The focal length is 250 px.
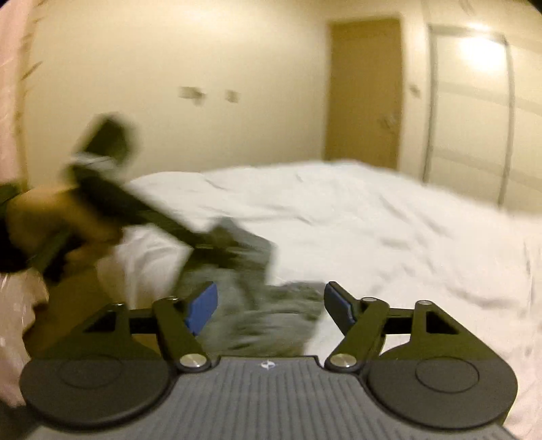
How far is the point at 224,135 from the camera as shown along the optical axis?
2.070 meters

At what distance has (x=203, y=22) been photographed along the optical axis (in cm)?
149.2

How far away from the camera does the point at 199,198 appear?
1.946 ft

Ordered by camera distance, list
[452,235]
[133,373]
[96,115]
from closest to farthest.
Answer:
[133,373]
[452,235]
[96,115]

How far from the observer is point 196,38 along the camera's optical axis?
1.536 meters

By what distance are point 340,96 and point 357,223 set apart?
2.470 m

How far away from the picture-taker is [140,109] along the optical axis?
1532 mm

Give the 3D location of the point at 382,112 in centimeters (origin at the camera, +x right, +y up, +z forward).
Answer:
(108.0, 115.7, 209.9)

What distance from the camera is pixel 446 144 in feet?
5.503

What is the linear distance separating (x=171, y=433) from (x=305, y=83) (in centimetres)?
288.6

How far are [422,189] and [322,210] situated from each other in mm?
608

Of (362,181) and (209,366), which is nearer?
(209,366)

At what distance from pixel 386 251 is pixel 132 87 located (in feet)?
6.316

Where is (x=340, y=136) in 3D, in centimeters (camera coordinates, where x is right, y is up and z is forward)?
(75.3, 103.8, 257.9)

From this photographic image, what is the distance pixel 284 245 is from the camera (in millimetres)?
416

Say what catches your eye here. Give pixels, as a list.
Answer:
- grey knit garment (267, 314)

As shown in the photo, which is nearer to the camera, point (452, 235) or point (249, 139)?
point (452, 235)

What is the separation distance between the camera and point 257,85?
6.770 feet
